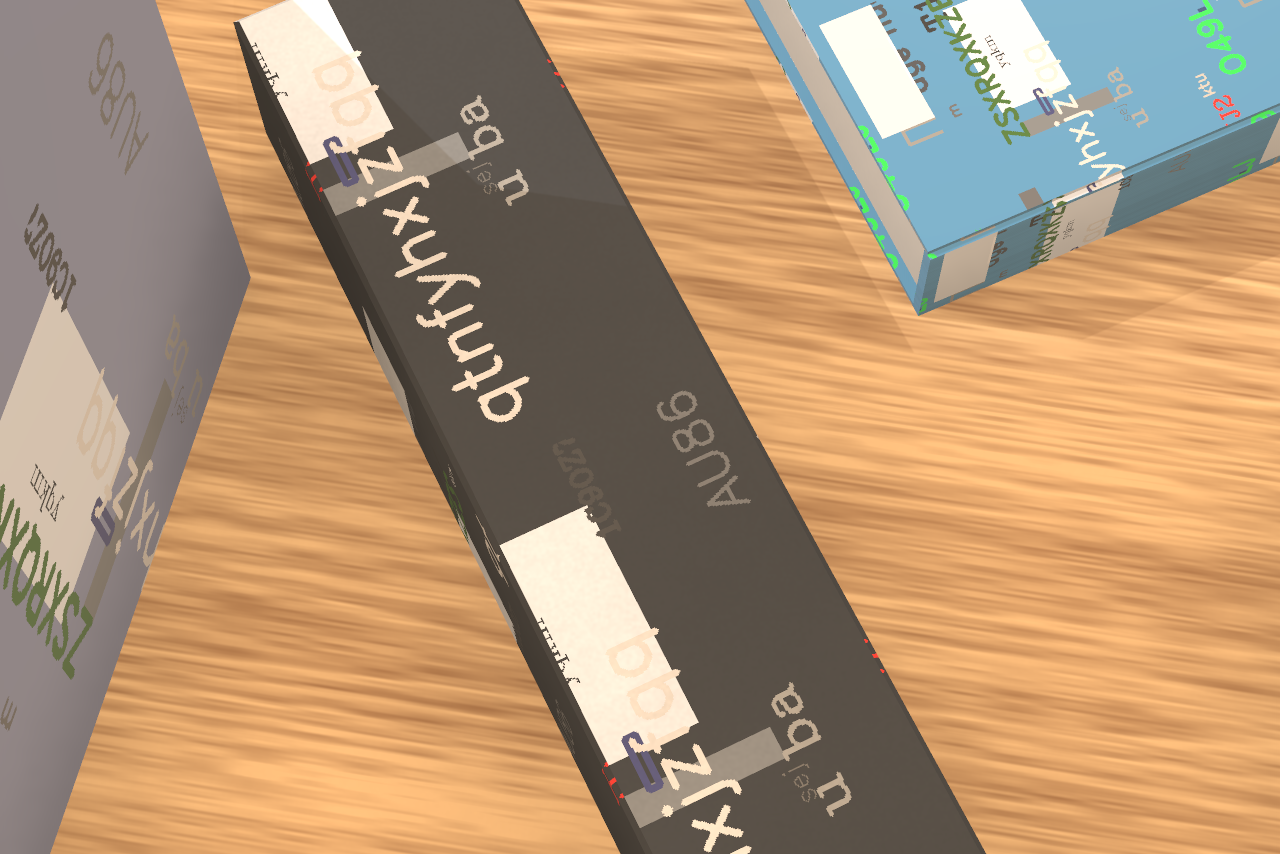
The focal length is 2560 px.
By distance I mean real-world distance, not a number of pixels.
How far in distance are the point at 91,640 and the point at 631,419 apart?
0.086 m

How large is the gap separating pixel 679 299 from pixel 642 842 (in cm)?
8.0

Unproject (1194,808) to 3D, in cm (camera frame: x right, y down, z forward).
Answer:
(8.2, 5.7, 37.9)

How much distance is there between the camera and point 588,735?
13.68 inches

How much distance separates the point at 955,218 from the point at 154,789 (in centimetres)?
14.9

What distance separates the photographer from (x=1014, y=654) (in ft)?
1.275

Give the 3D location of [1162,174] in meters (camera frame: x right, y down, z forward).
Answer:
(0.082, -0.040, 0.402)

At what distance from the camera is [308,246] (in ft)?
1.365

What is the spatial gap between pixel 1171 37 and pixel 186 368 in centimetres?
16.2

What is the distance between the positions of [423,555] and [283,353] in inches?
1.64

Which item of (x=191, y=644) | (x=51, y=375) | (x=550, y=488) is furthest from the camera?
(x=191, y=644)

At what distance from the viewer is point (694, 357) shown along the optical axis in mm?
368

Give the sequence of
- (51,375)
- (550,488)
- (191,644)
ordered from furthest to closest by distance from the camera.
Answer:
(191,644)
(550,488)
(51,375)

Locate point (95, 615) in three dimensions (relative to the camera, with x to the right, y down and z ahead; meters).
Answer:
(-0.079, 0.027, 0.372)

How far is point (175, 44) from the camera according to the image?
431mm

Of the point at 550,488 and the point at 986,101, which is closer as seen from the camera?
the point at 550,488

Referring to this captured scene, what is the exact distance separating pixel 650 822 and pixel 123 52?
0.122 metres

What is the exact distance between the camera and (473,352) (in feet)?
1.210

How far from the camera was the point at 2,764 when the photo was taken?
0.346 metres

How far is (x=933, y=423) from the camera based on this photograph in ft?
1.323

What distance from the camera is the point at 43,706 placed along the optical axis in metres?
0.358

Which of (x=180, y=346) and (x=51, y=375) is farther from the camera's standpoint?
(x=180, y=346)
